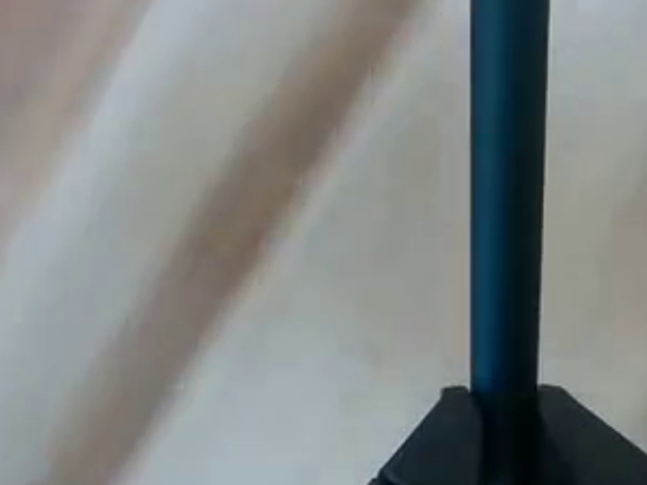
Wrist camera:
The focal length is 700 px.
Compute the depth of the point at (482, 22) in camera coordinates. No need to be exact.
The camera is 9 cm from the point at (482, 22).

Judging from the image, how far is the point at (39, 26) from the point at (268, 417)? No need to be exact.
About 9 cm, straight-line.

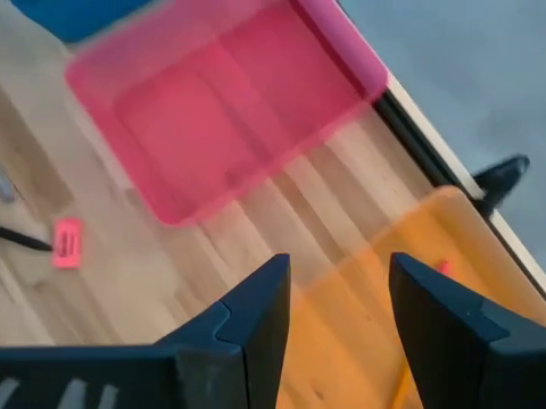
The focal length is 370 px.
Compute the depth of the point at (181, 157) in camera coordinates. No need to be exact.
The camera is 40 cm from the point at (181, 157).

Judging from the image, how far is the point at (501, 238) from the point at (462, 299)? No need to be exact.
About 36 cm, straight-line.

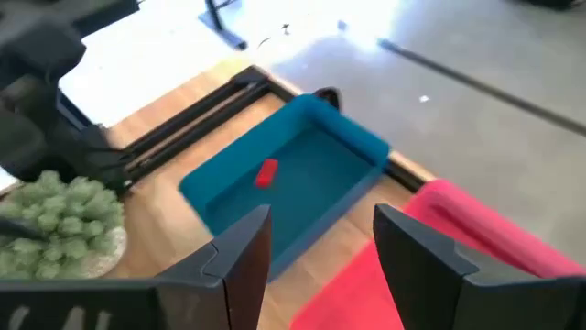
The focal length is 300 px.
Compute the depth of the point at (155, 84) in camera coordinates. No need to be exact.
The camera is 212 cm from the point at (155, 84).

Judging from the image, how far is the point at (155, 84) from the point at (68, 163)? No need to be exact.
About 193 cm, straight-line.

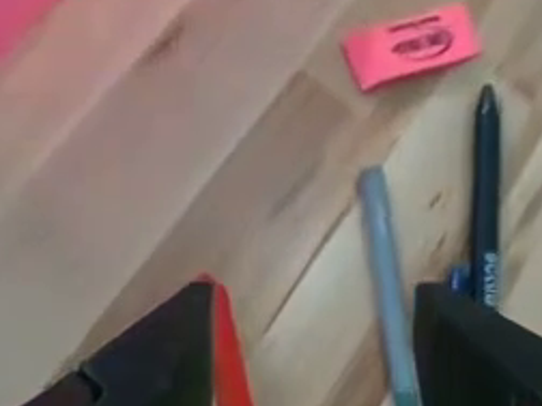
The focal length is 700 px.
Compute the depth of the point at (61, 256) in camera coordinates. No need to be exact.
The camera is 21 cm from the point at (61, 256).

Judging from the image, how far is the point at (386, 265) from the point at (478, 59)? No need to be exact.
About 9 cm, straight-line.

